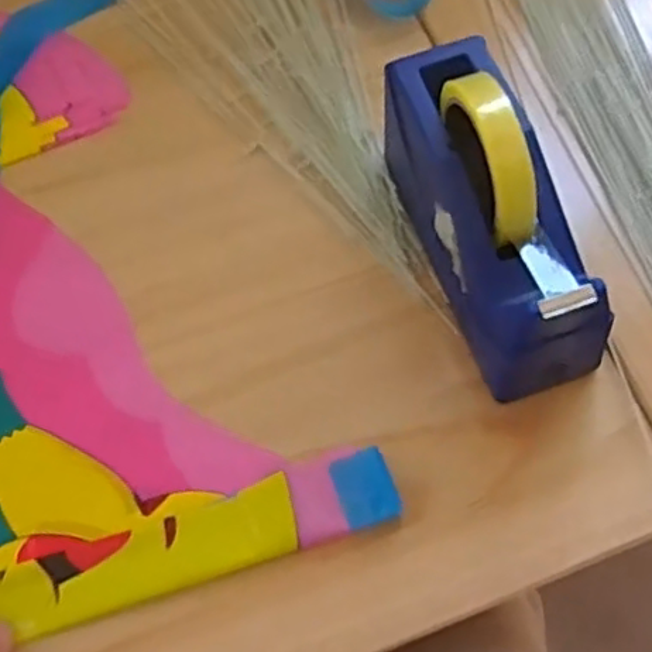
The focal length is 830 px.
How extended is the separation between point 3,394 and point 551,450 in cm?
34.8

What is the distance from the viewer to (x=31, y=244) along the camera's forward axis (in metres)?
0.591

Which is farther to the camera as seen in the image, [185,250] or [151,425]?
[185,250]

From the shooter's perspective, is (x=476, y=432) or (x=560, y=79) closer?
(x=476, y=432)

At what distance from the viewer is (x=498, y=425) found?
50.3cm

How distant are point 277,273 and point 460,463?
0.178 m

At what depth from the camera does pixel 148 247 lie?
0.580 metres

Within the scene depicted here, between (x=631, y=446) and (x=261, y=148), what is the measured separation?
32.6 cm

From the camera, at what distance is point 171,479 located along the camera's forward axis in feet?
1.661

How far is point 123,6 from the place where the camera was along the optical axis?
68.1 cm

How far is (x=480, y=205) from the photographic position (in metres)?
0.470

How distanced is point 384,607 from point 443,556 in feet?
0.145

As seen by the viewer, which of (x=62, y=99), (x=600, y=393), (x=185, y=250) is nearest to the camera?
(x=600, y=393)

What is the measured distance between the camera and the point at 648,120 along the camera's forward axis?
1.884 feet

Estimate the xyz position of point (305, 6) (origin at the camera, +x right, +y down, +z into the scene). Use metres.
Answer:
(-0.014, -0.244, 0.662)

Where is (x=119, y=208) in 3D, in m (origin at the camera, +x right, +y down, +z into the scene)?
(-0.143, -0.080, 0.599)

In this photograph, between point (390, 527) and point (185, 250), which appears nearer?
point (390, 527)

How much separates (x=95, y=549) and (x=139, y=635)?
58mm

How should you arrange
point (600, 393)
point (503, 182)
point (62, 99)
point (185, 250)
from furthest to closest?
point (62, 99) > point (185, 250) > point (600, 393) > point (503, 182)

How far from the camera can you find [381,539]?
471 mm

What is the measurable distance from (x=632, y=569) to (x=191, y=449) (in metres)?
0.654

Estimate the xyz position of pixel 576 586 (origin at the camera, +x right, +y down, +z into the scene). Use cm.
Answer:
(30.5, 31.7, 96.6)

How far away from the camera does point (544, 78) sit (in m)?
0.595
